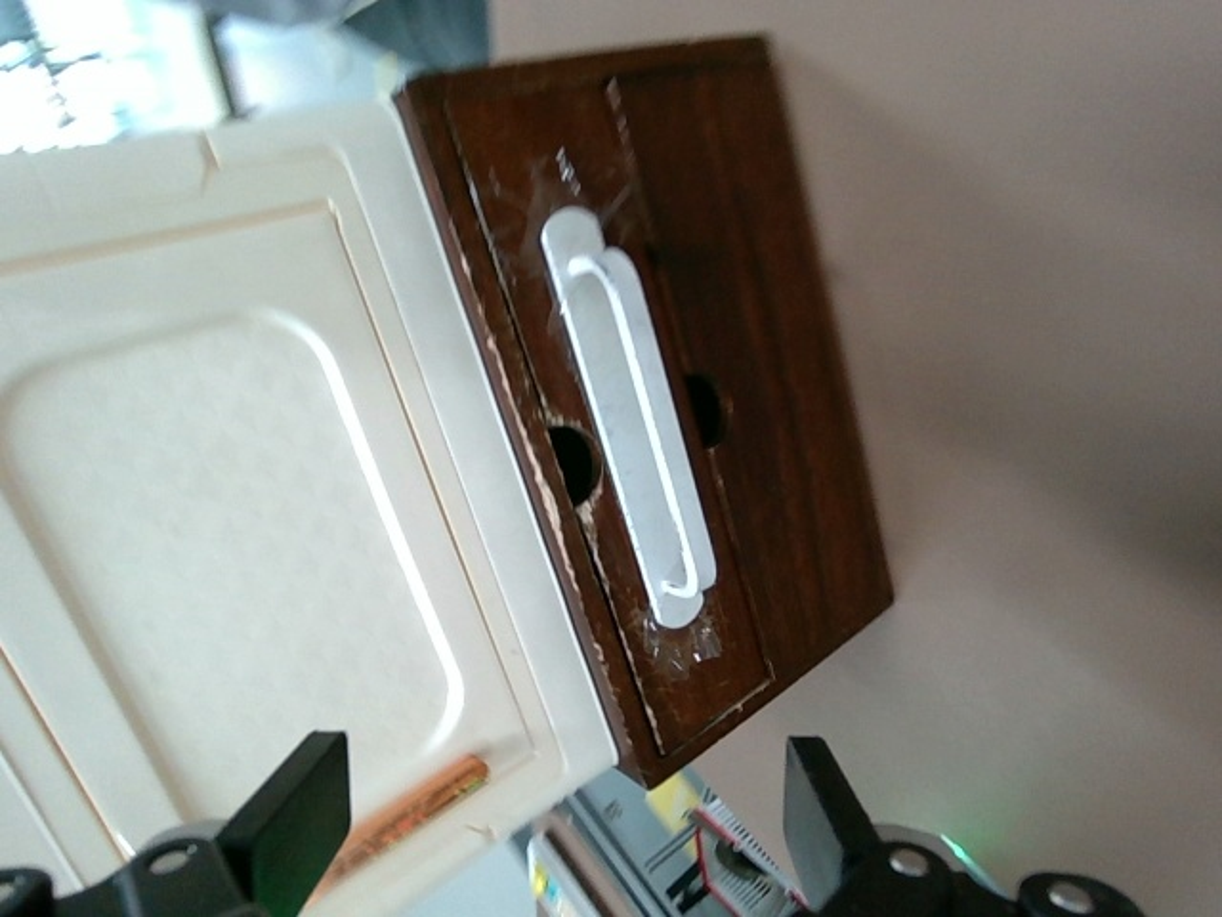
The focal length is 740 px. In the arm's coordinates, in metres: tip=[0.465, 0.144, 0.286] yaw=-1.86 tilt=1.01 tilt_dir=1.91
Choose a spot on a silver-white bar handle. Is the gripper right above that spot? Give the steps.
Silver-white bar handle: at (625, 421)
Going straight down, the gripper lands at: (1147, 314)
Gap right in the image ≈ -0.139 m
Gap up in the image ≈ -0.059 m
Image right, in the arm's axes = (cos(yaw), sin(yaw)) = (cos(-1.86), sin(-1.86)) = (-0.285, -0.958)
Image up, in the arm's axes = (-sin(yaw), cos(yaw)) = (0.958, -0.285)
Move = gap right × image right + gap up × image up = -0.139 × (-0.285, -0.958) + (-0.059) × (0.958, -0.285) = (-0.017, 0.150) m
Goal = tip + move = (0.465, 0.144) + (-0.017, 0.150) = (0.448, 0.294) m
Distance to move = √((-0.017)² + 0.150²) = 0.151 m
Lined up (within 0.02 m)? 0.151 ≥ 0.02, so no
